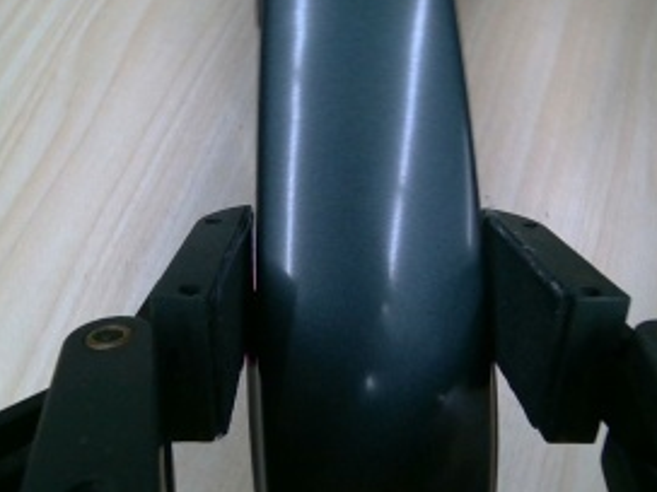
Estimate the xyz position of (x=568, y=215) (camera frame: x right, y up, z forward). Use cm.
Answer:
(7.7, 1.0, 16.7)

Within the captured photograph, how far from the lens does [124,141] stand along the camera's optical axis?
0.17m

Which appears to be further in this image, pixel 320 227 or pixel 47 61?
pixel 47 61

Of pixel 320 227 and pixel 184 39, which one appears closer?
pixel 320 227

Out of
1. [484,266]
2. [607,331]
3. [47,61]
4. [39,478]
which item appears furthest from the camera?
[47,61]

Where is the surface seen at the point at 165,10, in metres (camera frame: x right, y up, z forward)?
(-0.060, 0.087, 0.192)

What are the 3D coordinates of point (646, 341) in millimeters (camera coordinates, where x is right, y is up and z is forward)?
(42, -13, 69)

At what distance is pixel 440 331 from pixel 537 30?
152 millimetres

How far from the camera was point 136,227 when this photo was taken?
0.16m

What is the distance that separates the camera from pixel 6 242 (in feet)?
0.53

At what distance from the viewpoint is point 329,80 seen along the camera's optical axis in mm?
94

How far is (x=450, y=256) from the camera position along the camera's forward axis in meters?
0.09

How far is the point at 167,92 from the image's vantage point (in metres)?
0.18

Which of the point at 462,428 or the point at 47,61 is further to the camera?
the point at 47,61

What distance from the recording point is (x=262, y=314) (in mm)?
91

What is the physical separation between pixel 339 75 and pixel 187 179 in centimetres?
9.0

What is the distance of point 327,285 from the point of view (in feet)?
0.28

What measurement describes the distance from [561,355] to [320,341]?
0.119 feet

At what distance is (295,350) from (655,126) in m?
0.16

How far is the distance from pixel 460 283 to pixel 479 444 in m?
0.03

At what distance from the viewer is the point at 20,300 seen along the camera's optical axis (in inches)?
6.12

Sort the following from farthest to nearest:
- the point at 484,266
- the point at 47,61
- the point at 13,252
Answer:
1. the point at 47,61
2. the point at 13,252
3. the point at 484,266

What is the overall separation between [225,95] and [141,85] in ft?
0.10
